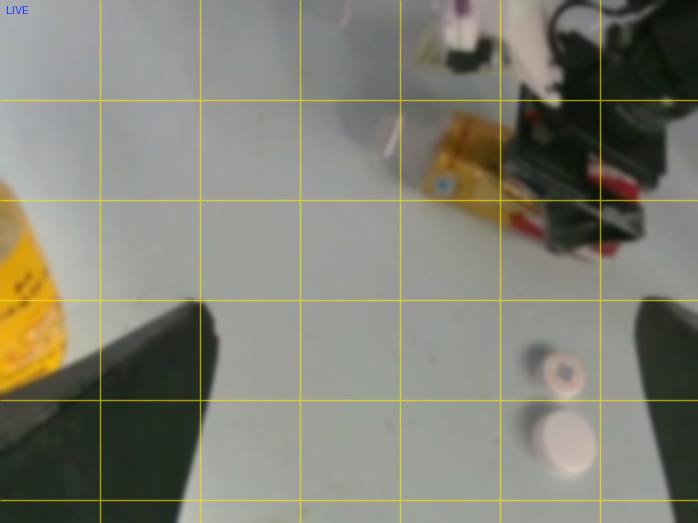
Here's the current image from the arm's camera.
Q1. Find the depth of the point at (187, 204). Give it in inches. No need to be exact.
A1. 18

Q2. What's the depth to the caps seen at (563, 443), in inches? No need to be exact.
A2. 17

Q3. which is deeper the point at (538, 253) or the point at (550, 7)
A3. point at (550, 7)

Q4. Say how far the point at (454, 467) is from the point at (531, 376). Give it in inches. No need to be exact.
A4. 3

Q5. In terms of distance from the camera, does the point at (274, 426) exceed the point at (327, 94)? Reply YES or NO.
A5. NO

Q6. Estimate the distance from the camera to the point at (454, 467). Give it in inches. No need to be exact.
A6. 17

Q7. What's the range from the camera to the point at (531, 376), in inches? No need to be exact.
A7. 19

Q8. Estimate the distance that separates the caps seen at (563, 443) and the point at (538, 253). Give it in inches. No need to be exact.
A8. 6

